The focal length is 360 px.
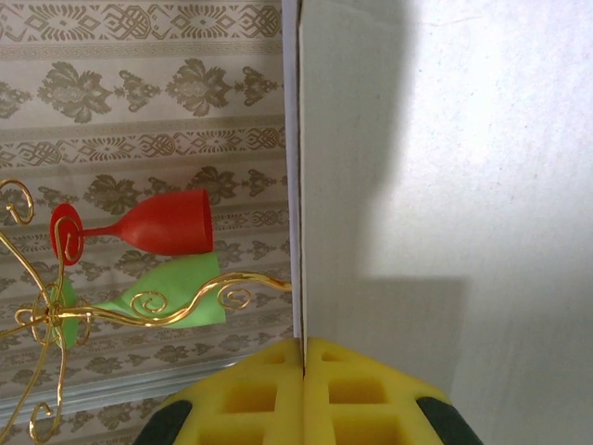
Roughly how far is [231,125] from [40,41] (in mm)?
208

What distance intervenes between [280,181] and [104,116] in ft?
0.788

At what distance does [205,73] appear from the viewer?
0.412 m

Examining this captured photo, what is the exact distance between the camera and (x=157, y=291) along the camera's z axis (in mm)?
378

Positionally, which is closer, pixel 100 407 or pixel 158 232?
pixel 158 232

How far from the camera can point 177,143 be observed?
1.511 ft

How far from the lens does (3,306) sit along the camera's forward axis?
1.800ft

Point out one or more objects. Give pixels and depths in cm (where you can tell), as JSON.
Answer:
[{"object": "white box panel", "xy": [445, 139]}, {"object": "red goblet", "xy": [161, 222], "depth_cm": 41.5}, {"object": "green goblet", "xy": [175, 291], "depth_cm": 37.7}]

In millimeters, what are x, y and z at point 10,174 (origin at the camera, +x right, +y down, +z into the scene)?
(-353, -58, 438)

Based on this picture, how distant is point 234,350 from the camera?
2.685ft

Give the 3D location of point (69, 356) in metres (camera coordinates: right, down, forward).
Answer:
(-0.451, 0.262, 0.700)

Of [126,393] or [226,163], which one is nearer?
[226,163]

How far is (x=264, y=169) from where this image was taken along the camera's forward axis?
51.5 centimetres

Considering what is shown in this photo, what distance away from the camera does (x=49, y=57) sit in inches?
14.46

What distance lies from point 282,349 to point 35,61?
0.434 metres

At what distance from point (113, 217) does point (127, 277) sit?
0.430ft

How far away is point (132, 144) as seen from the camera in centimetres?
44.9
